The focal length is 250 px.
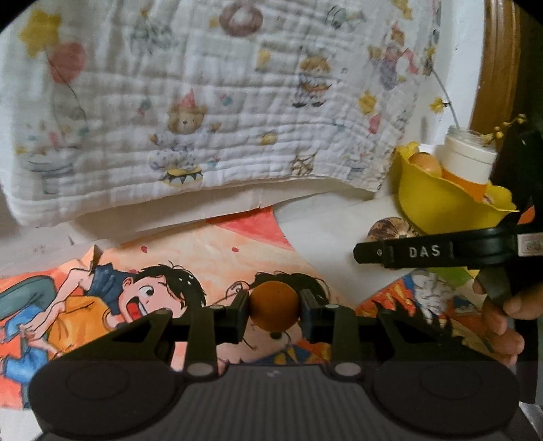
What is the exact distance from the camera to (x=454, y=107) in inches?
13.82

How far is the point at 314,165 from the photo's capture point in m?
0.260

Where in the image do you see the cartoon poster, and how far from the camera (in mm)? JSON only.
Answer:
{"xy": [189, 271], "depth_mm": 230}

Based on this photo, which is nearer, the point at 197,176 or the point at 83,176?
the point at 83,176

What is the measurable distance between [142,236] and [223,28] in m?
0.205

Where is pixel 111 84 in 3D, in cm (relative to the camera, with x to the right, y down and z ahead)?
(-10.3, -9.5, 11.2)

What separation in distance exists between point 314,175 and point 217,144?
119mm

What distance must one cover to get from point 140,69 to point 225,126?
8.5 cm

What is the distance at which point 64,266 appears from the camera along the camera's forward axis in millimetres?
191

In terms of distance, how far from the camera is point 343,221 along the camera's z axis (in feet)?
1.088

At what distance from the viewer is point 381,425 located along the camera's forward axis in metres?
0.037

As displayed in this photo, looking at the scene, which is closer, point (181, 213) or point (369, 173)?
point (181, 213)

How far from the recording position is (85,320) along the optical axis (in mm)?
161

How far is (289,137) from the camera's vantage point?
227 mm

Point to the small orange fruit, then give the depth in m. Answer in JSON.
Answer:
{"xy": [273, 306], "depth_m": 0.141}

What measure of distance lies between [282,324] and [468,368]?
0.353ft

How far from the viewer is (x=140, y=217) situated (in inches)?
7.75

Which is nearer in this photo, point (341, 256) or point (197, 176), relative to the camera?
point (197, 176)

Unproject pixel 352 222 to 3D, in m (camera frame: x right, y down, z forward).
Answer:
(0.106, -0.017, 0.331)
